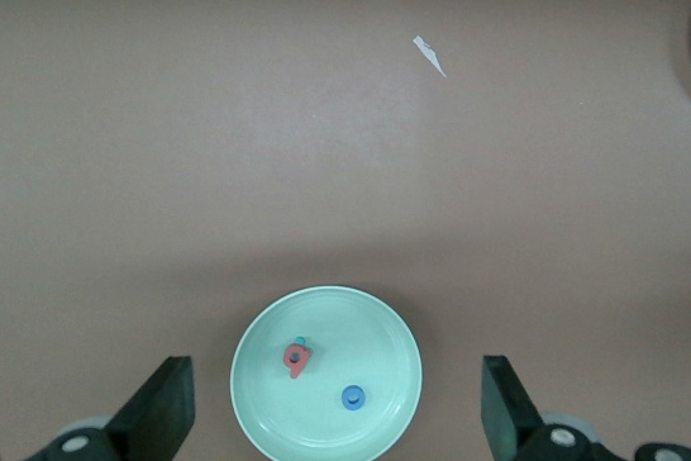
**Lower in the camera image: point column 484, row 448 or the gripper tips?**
point column 484, row 448

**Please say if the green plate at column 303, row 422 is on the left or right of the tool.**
left

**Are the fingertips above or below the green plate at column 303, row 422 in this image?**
above

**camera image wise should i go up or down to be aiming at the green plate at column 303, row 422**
down

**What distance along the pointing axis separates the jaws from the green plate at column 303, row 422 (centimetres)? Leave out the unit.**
34.5

